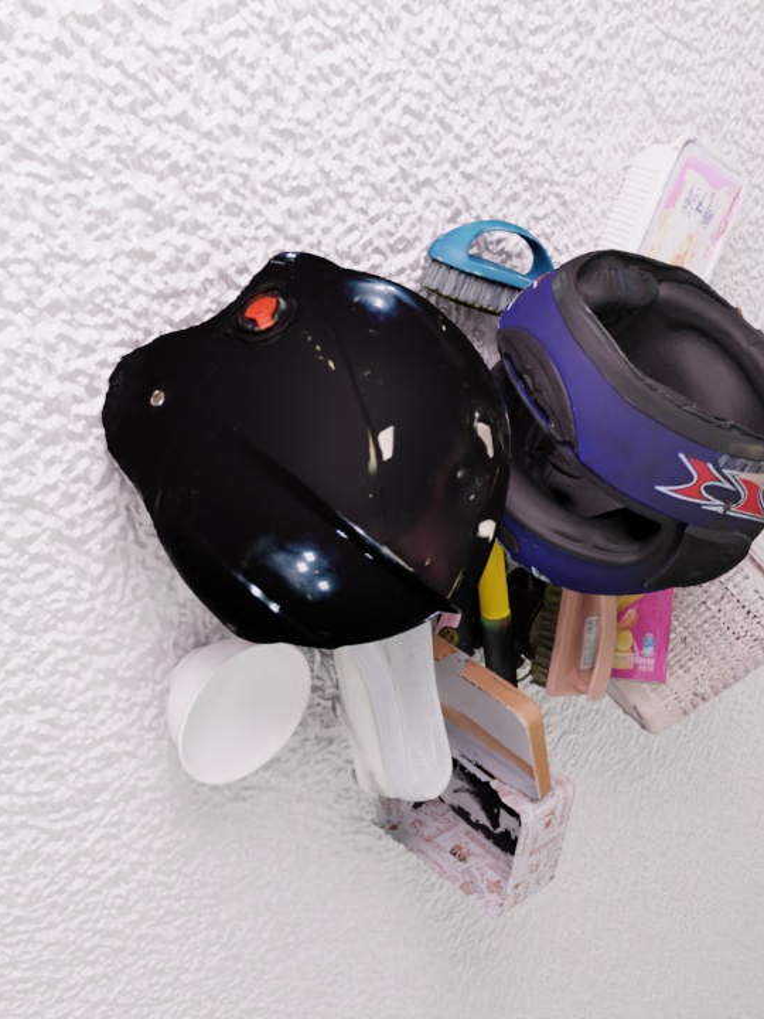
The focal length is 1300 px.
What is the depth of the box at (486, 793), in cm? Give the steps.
Edge pixels: (434, 637), (500, 913)
Actual span ≈ 25.8 cm
Span in pixels = √((500 − 434)² + (913 − 637)²) = 284 px
Depth = focal length × actual span / span in pixels = 1300 × 25.8 / 284 = 118.1 cm
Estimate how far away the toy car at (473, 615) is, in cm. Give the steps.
Edge pixels: (495, 542), (509, 669)
Actual span ≈ 11.8 cm
Span in pixels = √((509 − 495)² + (669 − 542)²) = 128 px
Depth = focal length × actual span / span in pixels = 1300 × 11.8 / 128 = 119.8 cm
